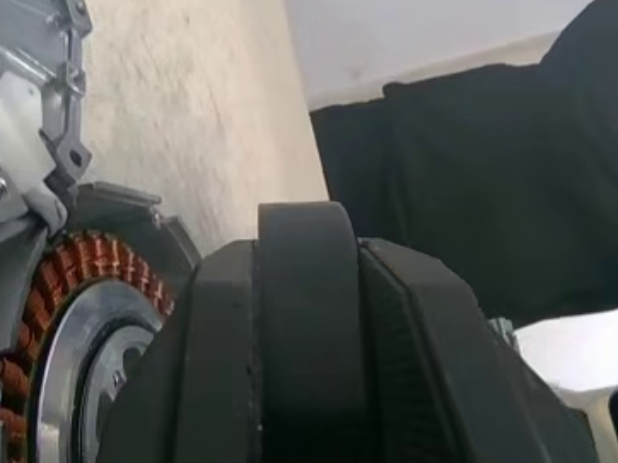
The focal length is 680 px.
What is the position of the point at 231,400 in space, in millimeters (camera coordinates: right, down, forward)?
(-7, 15, 61)

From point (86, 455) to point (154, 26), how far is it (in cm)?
17.8

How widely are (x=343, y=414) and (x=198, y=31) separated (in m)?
0.238

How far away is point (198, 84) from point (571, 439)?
22.2 cm

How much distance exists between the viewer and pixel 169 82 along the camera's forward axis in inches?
9.03

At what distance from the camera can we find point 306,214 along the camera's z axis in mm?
98

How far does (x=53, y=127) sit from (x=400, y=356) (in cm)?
6.0

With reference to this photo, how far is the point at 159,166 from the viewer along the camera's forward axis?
7.85 inches

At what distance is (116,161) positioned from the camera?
171 mm

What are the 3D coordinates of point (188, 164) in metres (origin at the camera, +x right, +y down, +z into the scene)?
(-0.041, -0.023, 0.226)

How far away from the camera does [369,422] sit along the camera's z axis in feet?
0.234

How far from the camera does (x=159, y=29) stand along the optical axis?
0.230 meters

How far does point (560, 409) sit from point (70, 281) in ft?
0.200

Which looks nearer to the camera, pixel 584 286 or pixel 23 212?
pixel 23 212

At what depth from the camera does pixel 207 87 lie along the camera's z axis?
10.75 inches

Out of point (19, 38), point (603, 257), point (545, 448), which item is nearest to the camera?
point (545, 448)

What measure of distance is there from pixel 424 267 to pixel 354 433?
2.2 centimetres

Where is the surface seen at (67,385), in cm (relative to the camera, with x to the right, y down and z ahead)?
(-3.0, 1.9, 8.2)

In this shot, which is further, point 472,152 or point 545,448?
point 472,152

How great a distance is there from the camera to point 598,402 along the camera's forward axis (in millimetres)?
213

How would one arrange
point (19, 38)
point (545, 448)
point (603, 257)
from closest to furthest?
point (545, 448) < point (19, 38) < point (603, 257)

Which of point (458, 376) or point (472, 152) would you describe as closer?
point (458, 376)

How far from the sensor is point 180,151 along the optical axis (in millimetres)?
222
